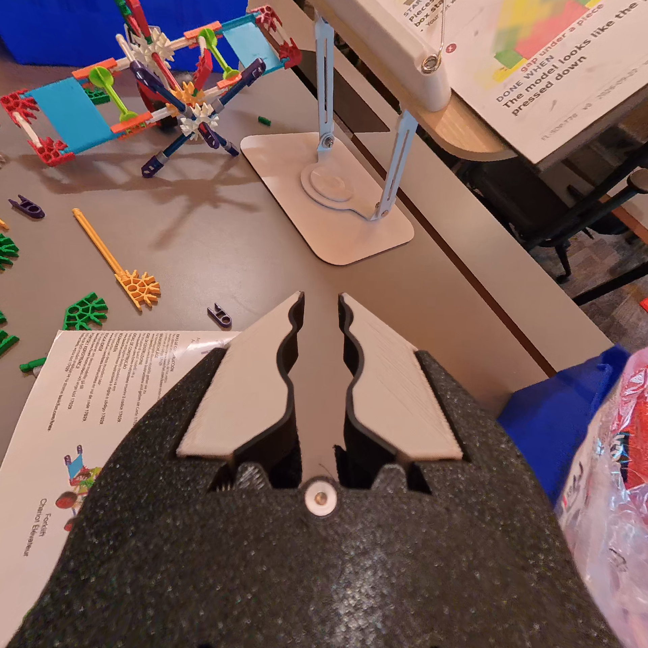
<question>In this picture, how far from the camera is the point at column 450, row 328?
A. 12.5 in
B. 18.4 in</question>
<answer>A. 12.5 in</answer>
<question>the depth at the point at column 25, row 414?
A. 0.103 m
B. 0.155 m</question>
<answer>B. 0.155 m</answer>
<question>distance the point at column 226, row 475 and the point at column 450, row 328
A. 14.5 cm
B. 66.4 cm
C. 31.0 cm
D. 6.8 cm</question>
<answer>C. 31.0 cm</answer>
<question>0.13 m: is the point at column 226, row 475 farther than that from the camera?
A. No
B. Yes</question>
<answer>A. No</answer>
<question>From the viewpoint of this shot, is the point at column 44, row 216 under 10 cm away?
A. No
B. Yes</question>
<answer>A. No</answer>
